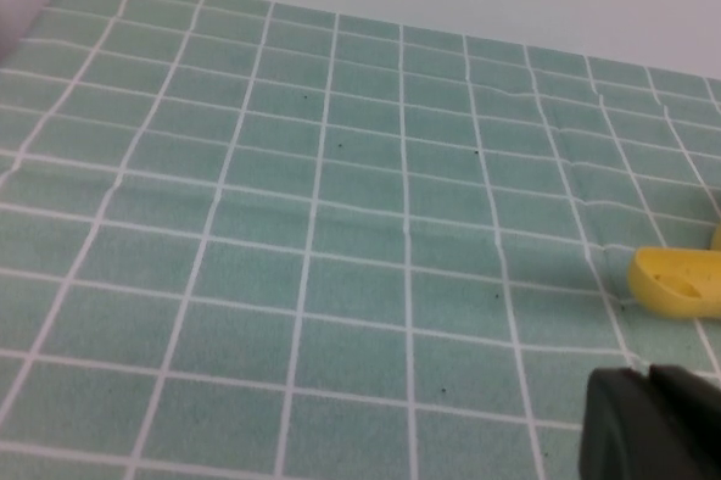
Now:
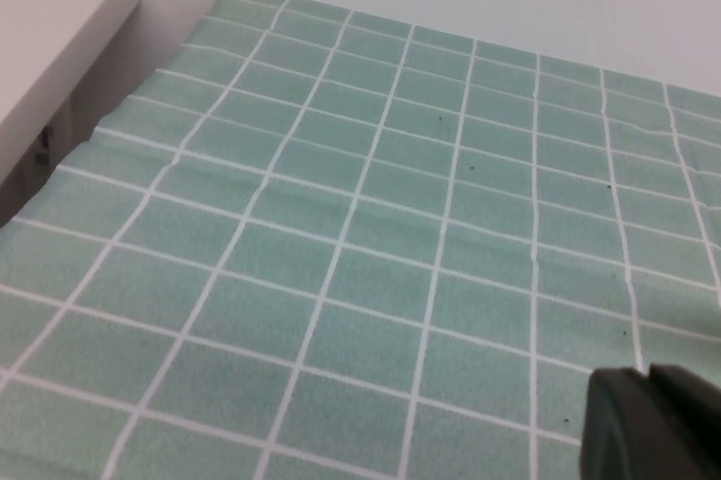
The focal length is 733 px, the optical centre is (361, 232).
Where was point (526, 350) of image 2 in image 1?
[402, 325]
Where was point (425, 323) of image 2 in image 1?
[298, 310]
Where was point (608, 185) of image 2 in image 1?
[475, 151]
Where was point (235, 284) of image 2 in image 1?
[90, 293]
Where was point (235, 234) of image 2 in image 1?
[87, 239]
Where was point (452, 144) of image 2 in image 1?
[319, 123]
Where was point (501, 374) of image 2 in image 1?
[377, 353]
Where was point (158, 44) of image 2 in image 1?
[2, 41]
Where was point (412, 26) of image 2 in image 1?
[271, 3]
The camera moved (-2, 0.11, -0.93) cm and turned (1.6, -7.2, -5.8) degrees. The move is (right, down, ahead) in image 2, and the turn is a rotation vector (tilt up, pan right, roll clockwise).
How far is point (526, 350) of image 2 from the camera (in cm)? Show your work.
In image 1: (402, 325)
Lens distortion: small
With the camera's turn undone = (402, 325) rotated by (-1.6, 7.2, 5.8) degrees = (485, 356)
Parallax in x = 485 − 526 = -41 px
Pixels from centre = 485 − 361 = 124 px
Depth = (focal length × move right − pixels from centre × move ahead) / parallax = (733 × (-2) − 124 × (-0.93)) / (-41) = (-1466 − (-115.32)) / (-41) = -1350.68 / (-41) = 32.9 cm
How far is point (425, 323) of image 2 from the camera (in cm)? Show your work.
In image 1: (298, 310)
Lens distortion: small
With the camera's turn undone = (298, 310) rotated by (-1.6, 7.2, 5.8) degrees = (381, 328)
Parallax in x = 381 − 425 = -44 px
Pixels from centre = 381 − 361 = 20 px
Depth = (focal length × move right − pixels from centre × move ahead) / parallax = (733 × (-2) − 20 × (-0.93)) / (-44) = (-1466 − (-18.6)) / (-44) = -1447.4 / (-44) = 32.9 cm
